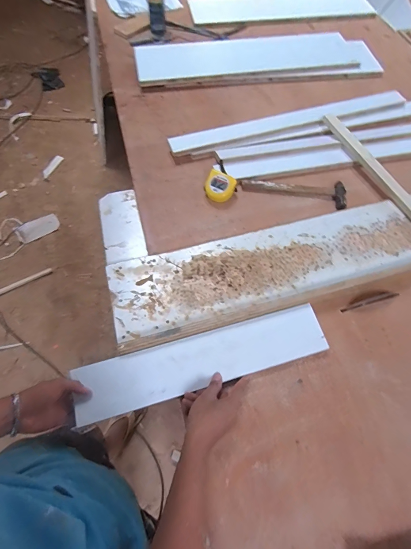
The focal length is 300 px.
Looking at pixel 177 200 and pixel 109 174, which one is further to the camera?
pixel 109 174

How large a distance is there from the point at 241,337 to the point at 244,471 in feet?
0.770

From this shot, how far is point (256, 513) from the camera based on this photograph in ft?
1.645

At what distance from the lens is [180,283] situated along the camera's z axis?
2.232 feet

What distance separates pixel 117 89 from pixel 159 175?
1.465 ft

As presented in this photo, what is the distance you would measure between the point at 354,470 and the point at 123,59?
138.5cm

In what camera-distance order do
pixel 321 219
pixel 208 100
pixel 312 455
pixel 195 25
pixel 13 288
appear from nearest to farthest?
pixel 312 455
pixel 321 219
pixel 208 100
pixel 195 25
pixel 13 288

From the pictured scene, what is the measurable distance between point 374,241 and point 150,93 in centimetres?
85.1

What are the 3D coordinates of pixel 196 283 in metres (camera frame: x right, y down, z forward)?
(-0.021, 0.021, 0.683)

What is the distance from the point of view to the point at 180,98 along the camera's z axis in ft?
3.427

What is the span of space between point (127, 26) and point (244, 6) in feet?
1.787

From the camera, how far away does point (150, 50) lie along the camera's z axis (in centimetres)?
111.7

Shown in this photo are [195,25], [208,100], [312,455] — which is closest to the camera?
[312,455]

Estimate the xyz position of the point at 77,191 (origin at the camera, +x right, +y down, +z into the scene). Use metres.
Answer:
(-0.793, -0.509, 1.853)

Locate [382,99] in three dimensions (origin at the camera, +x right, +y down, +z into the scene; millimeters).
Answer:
(591, -585, 1004)

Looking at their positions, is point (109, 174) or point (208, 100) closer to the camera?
point (208, 100)

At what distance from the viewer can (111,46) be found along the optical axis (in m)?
1.153

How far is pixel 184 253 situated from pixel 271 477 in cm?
47.6

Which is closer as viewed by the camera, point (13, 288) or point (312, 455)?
point (312, 455)

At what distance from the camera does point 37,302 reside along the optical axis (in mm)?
1509

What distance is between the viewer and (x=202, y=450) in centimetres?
45.9

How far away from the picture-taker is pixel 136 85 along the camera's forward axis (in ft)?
3.399

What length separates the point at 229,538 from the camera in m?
0.482
